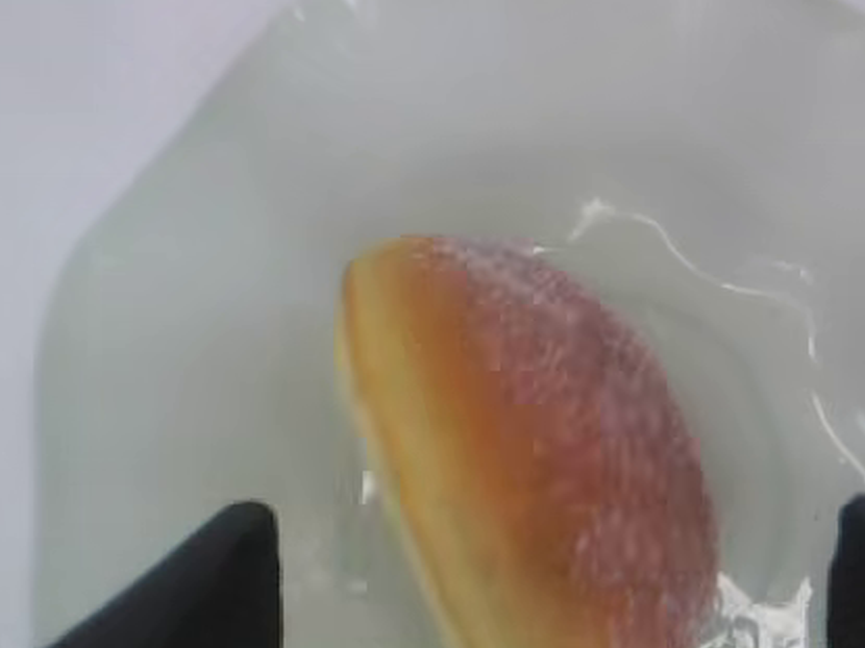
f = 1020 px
<question>What advance is still needed to bring the fingertips level with the bread seen at 534,494 (centimeters)? Tell me briefly.</question>
<answer>About 2.8 cm.</answer>
